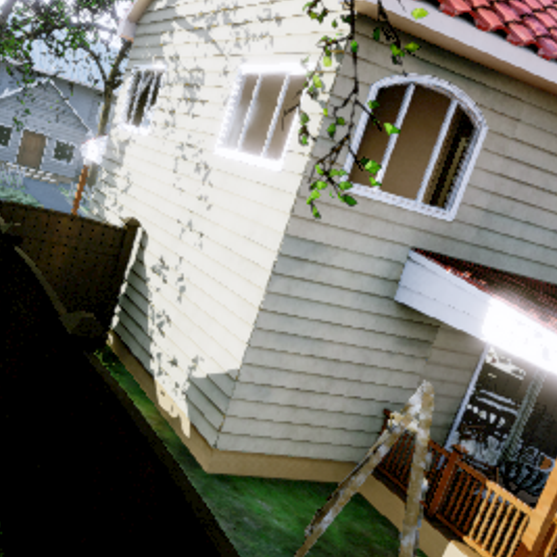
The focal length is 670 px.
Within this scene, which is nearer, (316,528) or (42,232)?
(316,528)

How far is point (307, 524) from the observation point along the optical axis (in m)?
8.66

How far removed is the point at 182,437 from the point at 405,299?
12.1 feet

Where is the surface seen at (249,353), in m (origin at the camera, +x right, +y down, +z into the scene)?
(-0.45, 0.97, 8.77)

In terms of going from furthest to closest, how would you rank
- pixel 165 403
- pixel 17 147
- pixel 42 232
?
pixel 17 147
pixel 42 232
pixel 165 403

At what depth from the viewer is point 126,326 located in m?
12.1

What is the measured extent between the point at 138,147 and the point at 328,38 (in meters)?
6.18

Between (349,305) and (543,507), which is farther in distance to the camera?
(349,305)

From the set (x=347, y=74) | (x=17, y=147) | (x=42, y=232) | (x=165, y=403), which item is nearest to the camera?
(x=347, y=74)

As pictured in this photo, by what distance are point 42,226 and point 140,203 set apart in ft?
6.86

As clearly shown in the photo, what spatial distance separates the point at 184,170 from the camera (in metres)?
11.2

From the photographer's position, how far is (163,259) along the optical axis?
1125cm

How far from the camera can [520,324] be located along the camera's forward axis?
26.7ft

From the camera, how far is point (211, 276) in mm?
9794

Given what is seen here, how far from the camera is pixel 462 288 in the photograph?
29.0 ft

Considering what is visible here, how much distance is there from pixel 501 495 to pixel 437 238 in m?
3.36

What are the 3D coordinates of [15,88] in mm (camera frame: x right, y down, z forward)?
(-15699, -11369, 37382)

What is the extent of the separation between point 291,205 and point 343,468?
4165mm

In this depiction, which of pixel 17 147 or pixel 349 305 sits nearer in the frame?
pixel 349 305

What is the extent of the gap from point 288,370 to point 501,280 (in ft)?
10.0

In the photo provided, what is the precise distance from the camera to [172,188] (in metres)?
11.5

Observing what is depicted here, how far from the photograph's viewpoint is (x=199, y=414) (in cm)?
940

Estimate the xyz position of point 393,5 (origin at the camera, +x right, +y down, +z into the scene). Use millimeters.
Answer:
(1172, -3022, 7799)
